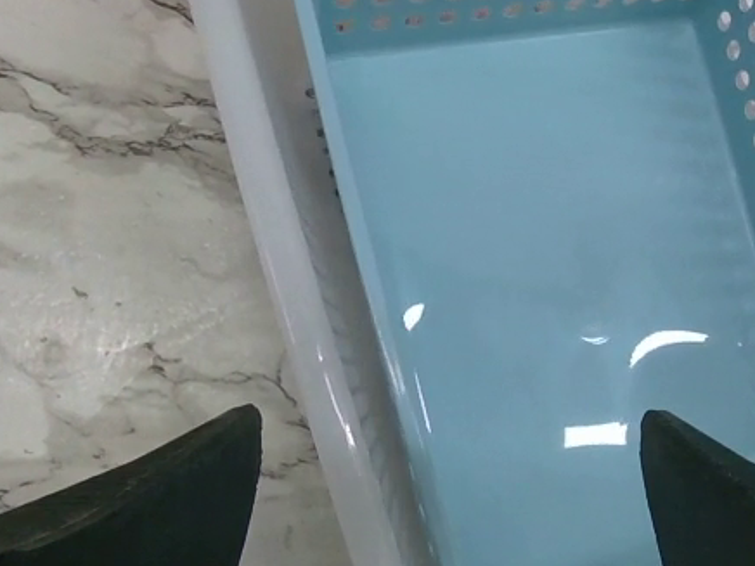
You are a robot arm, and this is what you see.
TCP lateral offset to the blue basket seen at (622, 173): Right: 7.6 cm
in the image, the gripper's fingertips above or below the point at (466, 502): Above
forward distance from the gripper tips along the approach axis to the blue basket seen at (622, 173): 19.1 cm
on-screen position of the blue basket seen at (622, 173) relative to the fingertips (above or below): Above
